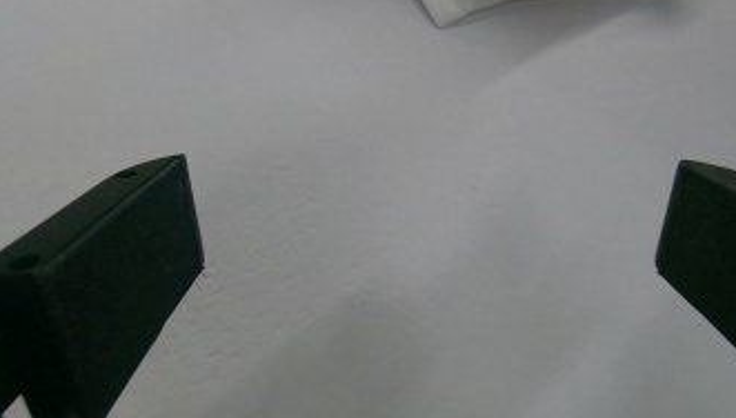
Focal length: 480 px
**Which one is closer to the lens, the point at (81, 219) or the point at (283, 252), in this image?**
The point at (81, 219)

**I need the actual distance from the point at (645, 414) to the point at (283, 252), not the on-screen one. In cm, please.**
11.3 cm

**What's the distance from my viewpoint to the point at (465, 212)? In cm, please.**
16.1 cm

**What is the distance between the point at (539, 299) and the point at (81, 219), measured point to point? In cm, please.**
12.1 cm

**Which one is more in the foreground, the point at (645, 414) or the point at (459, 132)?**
The point at (645, 414)

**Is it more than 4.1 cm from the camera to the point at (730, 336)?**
Yep

